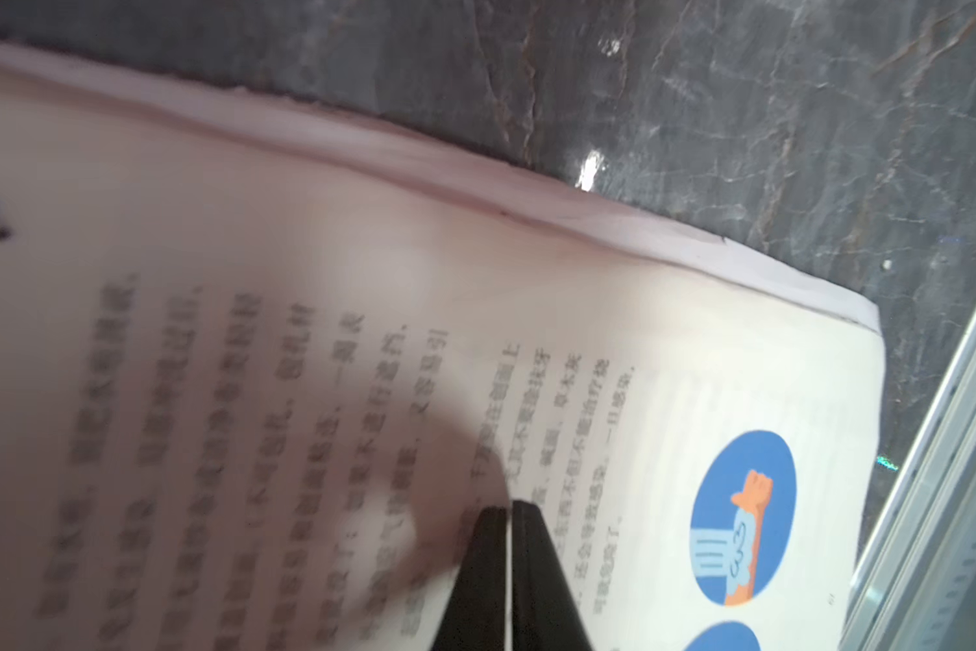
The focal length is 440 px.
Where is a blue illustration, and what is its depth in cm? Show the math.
Position in the image: (745, 496)
Endpoints: (725, 604), (759, 431)
Size in the image = √((759 - 725)² + (604 - 431)²) = 176 px
Physical size ≈ 5.2 cm
Depth = focal length · physical size / size in the image = 440 · 5.2 / 176 = 13.0 cm
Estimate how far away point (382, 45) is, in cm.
9.2
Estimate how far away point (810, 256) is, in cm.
15.3
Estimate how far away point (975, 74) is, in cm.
16.1
